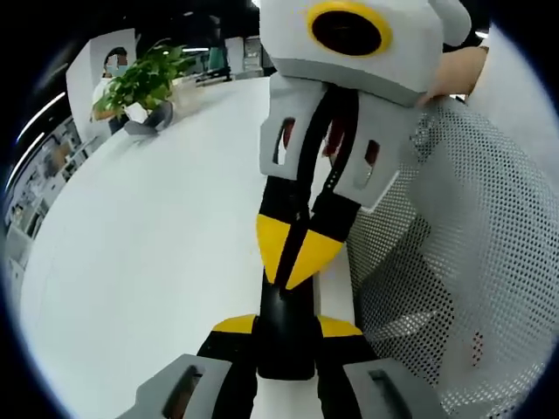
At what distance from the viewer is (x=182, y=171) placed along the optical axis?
9.69 inches

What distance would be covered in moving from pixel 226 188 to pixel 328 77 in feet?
0.596

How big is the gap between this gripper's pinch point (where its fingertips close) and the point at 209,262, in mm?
78

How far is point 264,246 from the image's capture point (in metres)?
0.110

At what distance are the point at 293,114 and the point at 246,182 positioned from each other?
0.492ft

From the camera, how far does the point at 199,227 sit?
178 mm

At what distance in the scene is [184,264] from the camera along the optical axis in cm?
15.2

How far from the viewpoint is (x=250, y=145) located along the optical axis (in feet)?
0.933

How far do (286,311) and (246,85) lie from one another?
107.1 cm

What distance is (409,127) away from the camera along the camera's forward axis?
0.066 metres

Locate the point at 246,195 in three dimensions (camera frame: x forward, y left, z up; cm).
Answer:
(20.6, 4.9, 3.5)

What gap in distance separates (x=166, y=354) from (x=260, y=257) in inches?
4.90

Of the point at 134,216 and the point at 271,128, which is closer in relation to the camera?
the point at 271,128

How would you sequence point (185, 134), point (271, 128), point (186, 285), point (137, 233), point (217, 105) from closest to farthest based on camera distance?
point (271, 128), point (186, 285), point (137, 233), point (185, 134), point (217, 105)

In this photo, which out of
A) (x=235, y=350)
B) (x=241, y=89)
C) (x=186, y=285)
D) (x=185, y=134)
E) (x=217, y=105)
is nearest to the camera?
(x=235, y=350)

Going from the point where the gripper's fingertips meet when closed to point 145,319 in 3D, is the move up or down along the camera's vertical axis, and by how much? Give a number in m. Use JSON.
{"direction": "down", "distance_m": 0.035}

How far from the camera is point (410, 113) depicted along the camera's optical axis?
63 millimetres

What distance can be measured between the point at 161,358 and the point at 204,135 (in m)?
0.388

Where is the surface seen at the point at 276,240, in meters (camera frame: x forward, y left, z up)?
(0.107, 0.008, -0.009)

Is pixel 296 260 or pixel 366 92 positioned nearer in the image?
pixel 366 92

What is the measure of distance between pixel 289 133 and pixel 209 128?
1.187ft

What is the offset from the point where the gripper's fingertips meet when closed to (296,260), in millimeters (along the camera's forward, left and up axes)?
(-17, -7, 30)

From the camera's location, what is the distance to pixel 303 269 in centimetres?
10.9

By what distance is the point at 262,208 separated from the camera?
0.342 feet

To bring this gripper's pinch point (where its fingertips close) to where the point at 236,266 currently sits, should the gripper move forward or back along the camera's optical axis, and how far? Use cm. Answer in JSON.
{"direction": "forward", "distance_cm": 2.7}

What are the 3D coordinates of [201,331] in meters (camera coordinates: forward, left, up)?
(0.116, 0.069, -0.083)

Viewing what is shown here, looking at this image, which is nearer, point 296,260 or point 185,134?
point 296,260
